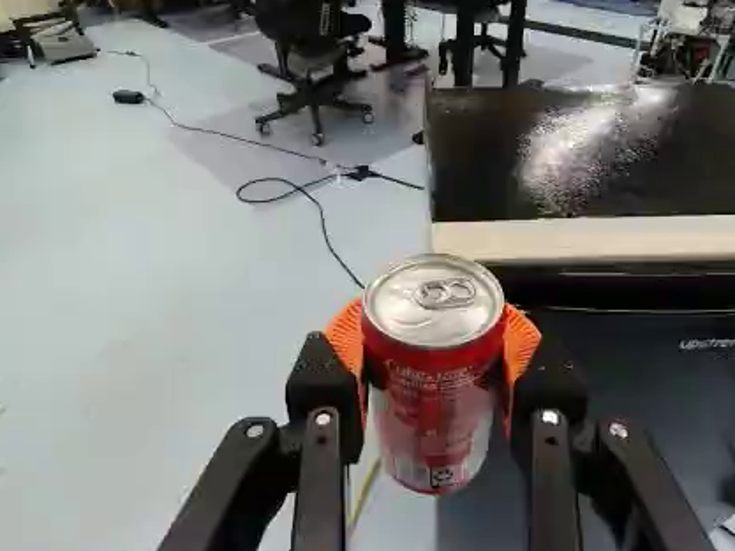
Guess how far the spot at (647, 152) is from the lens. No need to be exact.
0.4 m.
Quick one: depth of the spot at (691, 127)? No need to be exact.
0.4 m.
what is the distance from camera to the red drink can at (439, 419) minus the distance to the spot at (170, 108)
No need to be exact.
-2.6 m.
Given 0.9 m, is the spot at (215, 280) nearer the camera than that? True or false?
False.
